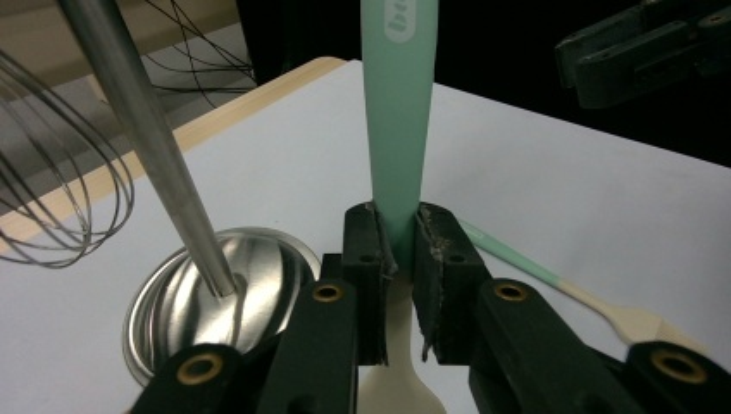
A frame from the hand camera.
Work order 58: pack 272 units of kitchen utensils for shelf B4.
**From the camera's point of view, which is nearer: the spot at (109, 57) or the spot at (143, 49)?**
Weighing the spot at (109, 57) against the spot at (143, 49) for camera distance, the nearer is the spot at (109, 57).

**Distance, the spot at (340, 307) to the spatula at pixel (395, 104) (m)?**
The Euclidean distance from the spot at (340, 307) to the spatula at pixel (395, 104) measures 0.039 m.

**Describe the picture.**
A black robotic gripper holds a utensil with a mint green handle above a white table, with a metal stand, a wire whisk and another utensil nearby.

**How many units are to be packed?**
272 units

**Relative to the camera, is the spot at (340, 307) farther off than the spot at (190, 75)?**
no

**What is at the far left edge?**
It is a wire whisk.

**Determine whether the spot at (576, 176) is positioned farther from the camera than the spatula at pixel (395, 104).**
yes

